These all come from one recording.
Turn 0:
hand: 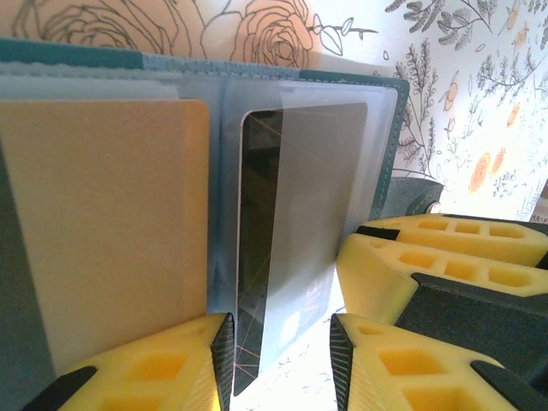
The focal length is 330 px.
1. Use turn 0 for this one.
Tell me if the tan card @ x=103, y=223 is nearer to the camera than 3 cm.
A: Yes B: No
B
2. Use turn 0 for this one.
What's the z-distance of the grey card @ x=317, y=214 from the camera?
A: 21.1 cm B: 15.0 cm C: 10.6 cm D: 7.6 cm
C
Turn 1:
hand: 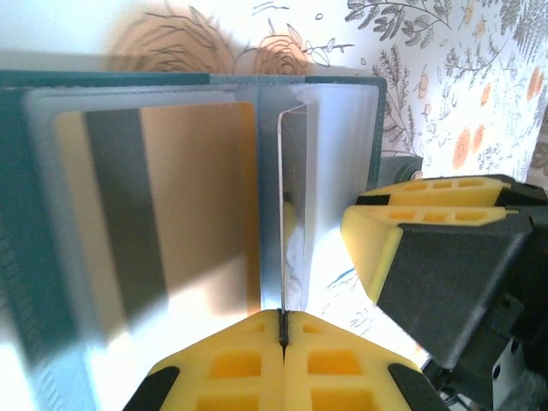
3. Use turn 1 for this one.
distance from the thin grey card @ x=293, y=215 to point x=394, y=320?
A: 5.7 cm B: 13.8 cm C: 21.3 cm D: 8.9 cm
A
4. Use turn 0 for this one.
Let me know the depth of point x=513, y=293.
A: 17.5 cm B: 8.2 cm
B
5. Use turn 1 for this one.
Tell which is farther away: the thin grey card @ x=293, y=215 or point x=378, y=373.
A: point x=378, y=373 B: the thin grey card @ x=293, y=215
B
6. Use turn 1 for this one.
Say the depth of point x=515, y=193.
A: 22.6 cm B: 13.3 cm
B
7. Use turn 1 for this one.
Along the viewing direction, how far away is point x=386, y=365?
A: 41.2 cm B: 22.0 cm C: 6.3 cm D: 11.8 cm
C
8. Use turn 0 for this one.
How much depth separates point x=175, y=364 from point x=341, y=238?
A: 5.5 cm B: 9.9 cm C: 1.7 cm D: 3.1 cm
A
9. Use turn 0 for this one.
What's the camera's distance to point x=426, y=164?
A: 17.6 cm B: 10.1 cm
A
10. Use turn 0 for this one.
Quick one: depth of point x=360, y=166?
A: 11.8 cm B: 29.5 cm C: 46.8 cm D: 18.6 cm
A
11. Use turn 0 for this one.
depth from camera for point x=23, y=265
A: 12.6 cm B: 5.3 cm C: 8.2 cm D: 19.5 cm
B
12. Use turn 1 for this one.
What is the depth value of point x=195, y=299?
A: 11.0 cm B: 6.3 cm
A
